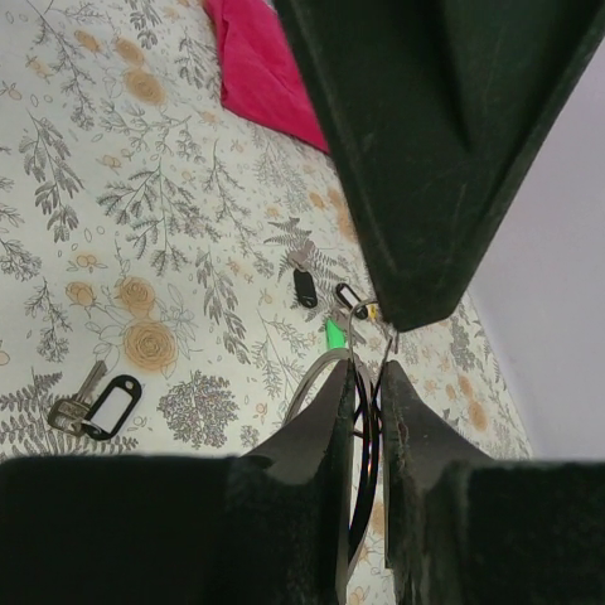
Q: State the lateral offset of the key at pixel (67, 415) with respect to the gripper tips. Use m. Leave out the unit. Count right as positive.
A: -0.185
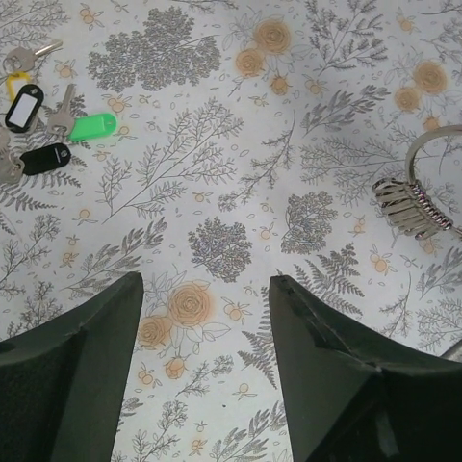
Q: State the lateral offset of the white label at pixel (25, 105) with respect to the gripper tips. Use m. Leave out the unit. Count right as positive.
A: -0.167
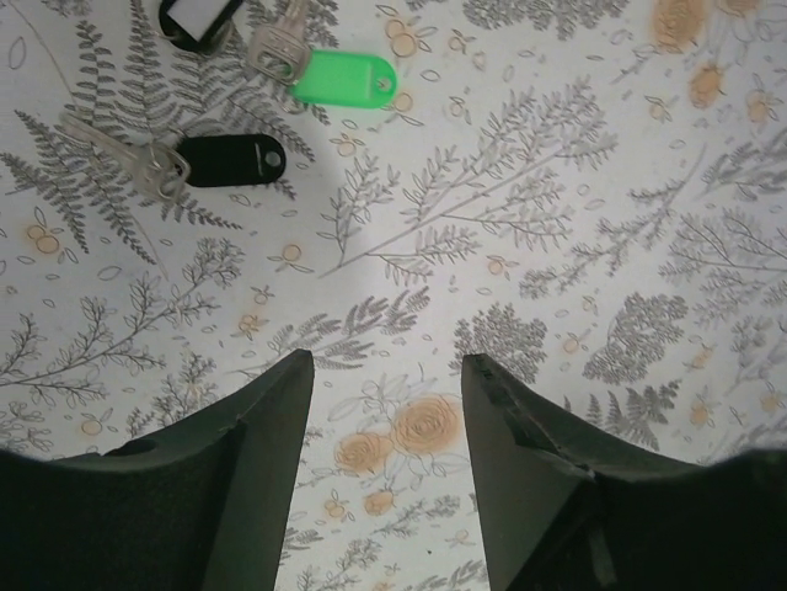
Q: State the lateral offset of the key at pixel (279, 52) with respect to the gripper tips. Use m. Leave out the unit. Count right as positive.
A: -0.046
